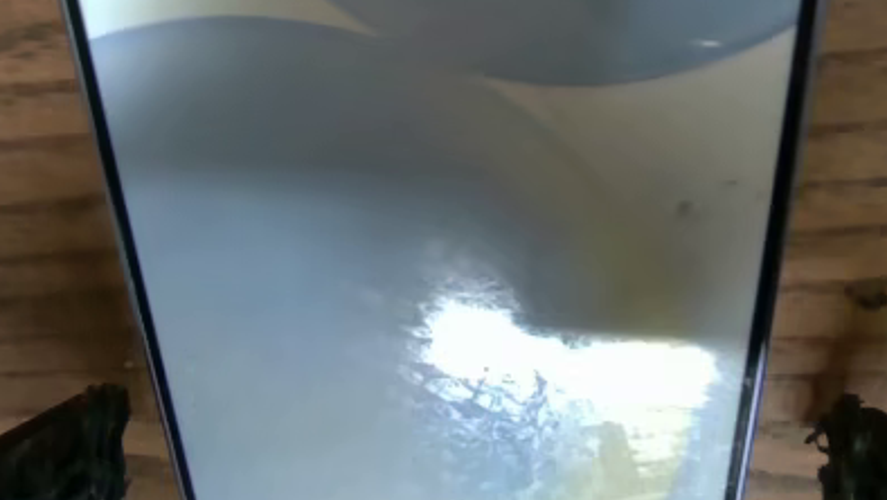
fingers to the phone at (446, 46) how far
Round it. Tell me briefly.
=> Approximately 5 cm.
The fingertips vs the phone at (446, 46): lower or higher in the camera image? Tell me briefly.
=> The fingertips are lower in the camera image.
